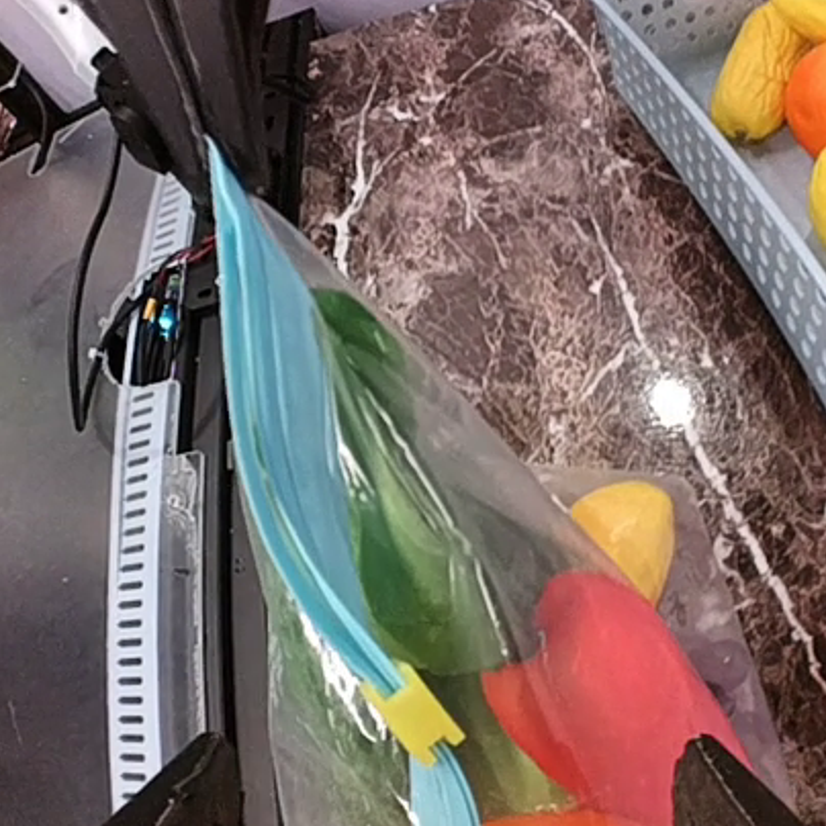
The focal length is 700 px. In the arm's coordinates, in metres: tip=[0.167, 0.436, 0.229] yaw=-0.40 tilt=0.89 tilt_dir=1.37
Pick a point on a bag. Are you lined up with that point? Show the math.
Bag: pixel (485, 704)
Going straight down, the gripper lands at: (463, 774)
Error right in the image ≈ 0.003 m
Error up in the image ≈ 0.011 m
Image right, in the arm's axes = (cos(yaw), sin(yaw)) = (cos(-0.40), sin(-0.40)) = (0.921, -0.389)
Image up, in the arm's axes = (-sin(yaw), cos(yaw)) = (0.389, 0.921)
Move = error right · image right + error up · image up = 0.003 · (0.921, -0.389) + 0.011 · (0.389, 0.921) = (0.007, 0.009) m
New position = tip + move = (0.167, 0.436) + (0.007, 0.009) = (0.174, 0.445) m
Distance to move = √(0.007² + 0.009²) = 0.011 m
Lined up (within 0.02 m)? 0.011 < 0.02, so yes
